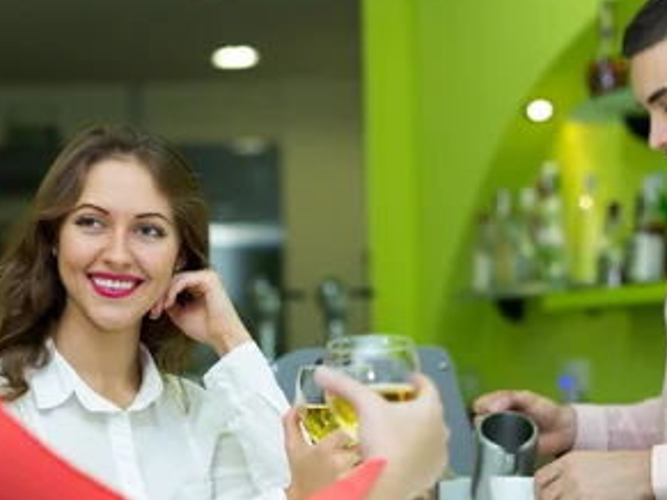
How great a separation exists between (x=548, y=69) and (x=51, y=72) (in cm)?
528

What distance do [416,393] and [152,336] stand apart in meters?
1.22

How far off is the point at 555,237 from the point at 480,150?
18.8 inches

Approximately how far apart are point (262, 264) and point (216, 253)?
0.31 m

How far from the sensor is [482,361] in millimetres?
5243

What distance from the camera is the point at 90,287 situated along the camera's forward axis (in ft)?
7.75

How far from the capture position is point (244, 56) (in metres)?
8.95

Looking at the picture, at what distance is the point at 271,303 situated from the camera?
7.00 m

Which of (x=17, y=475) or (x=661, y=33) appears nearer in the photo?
(x=17, y=475)

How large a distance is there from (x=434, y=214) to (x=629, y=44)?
2.75 metres

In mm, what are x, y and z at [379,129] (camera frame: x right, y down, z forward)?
(157, -411, 5468)

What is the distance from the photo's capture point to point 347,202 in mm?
9850

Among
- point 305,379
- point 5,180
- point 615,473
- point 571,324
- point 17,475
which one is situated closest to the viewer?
point 17,475

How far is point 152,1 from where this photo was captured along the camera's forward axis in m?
7.62

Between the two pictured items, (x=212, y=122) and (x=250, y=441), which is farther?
(x=212, y=122)

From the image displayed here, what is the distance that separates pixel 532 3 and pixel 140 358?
2.43 m

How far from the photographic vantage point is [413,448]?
4.19 feet

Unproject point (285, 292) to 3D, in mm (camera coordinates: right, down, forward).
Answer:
(-287, 253, 9488)

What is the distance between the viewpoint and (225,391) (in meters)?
2.36

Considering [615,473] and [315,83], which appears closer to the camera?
[615,473]

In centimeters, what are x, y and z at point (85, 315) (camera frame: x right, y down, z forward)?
(-37, 10, 240)

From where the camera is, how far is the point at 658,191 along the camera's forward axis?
3980mm

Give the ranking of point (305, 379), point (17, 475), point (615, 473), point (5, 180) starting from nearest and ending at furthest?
point (17, 475) < point (305, 379) < point (615, 473) < point (5, 180)
